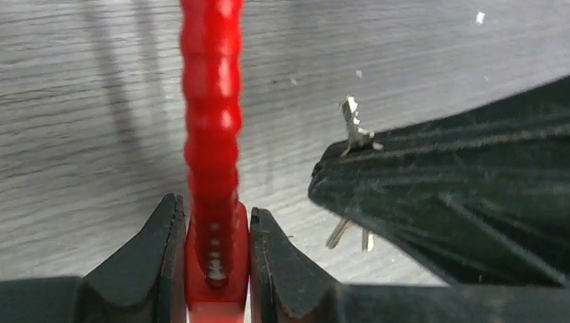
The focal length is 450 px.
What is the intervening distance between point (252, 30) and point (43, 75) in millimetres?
68

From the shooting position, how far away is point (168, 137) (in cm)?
14.4

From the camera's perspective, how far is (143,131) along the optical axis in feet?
0.452

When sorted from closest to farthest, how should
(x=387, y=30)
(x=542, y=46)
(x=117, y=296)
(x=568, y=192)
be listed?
(x=117, y=296) < (x=568, y=192) < (x=387, y=30) < (x=542, y=46)

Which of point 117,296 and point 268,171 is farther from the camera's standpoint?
point 268,171

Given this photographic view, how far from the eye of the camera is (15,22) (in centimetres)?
10.4

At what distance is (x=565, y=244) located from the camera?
0.122 metres

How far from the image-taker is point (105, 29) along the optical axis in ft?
0.390

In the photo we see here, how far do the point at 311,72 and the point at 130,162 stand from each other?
0.248 feet

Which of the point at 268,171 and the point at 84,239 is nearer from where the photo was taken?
the point at 84,239

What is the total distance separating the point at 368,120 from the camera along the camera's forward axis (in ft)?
0.672

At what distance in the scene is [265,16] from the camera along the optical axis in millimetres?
150

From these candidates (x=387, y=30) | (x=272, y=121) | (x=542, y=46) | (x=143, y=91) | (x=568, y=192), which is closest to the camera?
(x=568, y=192)

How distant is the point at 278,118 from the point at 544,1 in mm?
182

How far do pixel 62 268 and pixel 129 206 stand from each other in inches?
1.13

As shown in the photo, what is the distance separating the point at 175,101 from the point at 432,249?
8.9 centimetres

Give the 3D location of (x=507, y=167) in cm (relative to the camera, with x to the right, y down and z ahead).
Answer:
(5.1, 0.1, 11.1)

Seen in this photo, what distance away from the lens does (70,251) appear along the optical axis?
137mm

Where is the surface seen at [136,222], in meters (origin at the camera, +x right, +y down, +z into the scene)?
(-0.050, 0.021, 0.148)

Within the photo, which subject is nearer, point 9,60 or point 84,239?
point 9,60

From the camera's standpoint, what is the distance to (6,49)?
0.105 metres

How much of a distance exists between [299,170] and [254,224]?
0.071 metres

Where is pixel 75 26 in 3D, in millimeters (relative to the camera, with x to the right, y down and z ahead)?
(-55, -36, 114)
